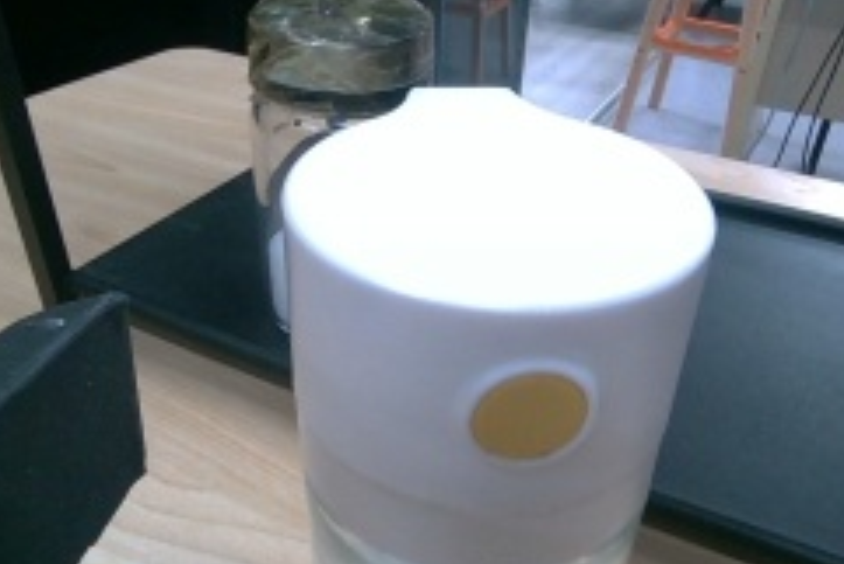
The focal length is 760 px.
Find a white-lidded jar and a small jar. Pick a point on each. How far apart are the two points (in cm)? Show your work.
White-lidded jar: pixel (495, 376), depth ≈ 8.7 cm
Small jar: pixel (334, 78), depth ≈ 21.0 cm
Offset across the image ≈ 7.3 cm
Depth offset = 21.0 − 8.7 = 12.3 cm
Straight-line distance = √(offset across the image² + depth offset²) = √(7.3² + 12.3²) = 14.3 cm
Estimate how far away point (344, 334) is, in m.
0.094
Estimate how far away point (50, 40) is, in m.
1.025
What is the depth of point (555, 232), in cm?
9.4
